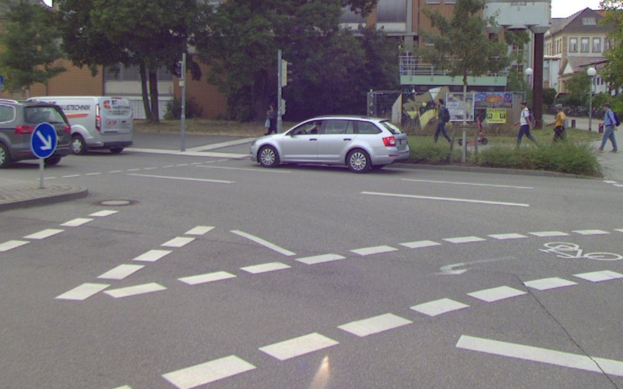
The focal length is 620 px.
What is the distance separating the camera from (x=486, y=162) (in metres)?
17.8

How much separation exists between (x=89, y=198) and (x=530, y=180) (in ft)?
33.0

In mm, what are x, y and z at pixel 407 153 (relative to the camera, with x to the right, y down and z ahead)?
(2546, -1065, 16484)

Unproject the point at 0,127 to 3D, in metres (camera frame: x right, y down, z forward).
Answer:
(-7.91, -1.64, 15.47)

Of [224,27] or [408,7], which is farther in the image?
[408,7]

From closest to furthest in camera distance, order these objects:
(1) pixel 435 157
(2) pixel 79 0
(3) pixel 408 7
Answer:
(1) pixel 435 157
(2) pixel 79 0
(3) pixel 408 7

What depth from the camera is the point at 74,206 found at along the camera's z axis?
9298mm

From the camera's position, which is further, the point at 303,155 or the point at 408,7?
the point at 408,7

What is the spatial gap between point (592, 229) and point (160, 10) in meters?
22.6

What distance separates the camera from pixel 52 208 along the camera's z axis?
362 inches

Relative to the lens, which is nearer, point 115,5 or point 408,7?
point 115,5

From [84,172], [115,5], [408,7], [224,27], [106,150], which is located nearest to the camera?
[84,172]

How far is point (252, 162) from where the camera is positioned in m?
18.4

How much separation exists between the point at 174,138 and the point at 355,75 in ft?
42.8

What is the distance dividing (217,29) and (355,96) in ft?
35.1

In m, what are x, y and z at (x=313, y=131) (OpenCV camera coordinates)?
(0.04, -1.77, 17.91)

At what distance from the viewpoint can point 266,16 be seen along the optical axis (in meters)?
28.5

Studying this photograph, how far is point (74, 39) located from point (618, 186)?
28074mm

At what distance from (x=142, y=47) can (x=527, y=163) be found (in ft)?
62.5

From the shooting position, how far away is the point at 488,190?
12.6 meters

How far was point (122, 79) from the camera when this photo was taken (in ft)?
151

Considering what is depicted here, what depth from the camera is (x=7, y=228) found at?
303 inches

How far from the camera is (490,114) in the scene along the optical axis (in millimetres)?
27074
